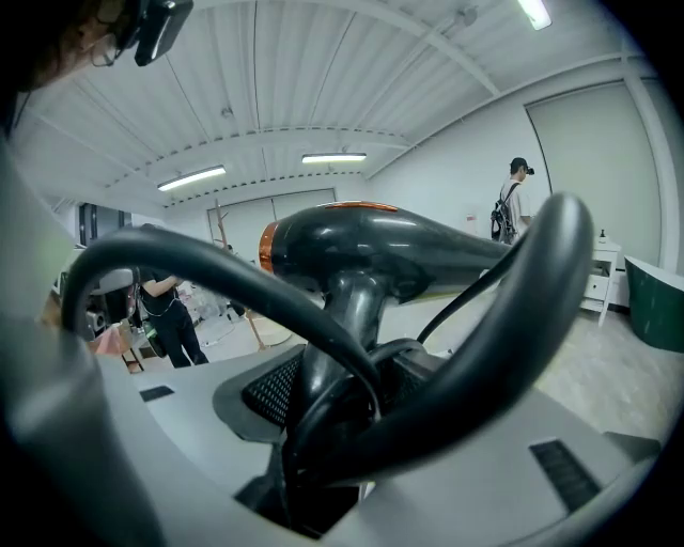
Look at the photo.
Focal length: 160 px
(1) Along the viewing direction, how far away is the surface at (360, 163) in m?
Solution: 3.61
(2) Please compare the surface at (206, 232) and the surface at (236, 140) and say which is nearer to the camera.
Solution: surface at (236, 140)
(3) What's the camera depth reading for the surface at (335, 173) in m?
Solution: 4.01
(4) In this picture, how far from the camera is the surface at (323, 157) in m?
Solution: 2.37
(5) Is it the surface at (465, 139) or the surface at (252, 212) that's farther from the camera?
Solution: surface at (252, 212)
